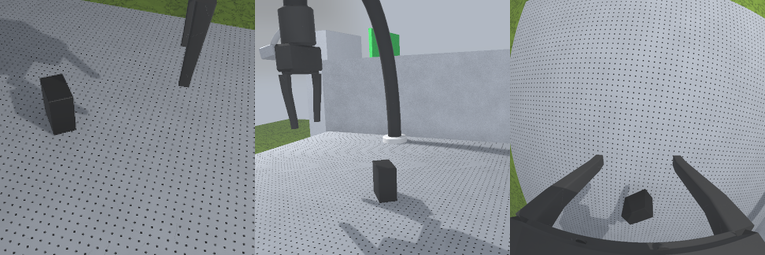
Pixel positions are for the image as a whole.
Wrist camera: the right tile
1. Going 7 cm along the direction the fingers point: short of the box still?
yes
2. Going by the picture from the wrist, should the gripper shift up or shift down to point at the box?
down
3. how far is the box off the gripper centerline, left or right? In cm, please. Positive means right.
-0.7
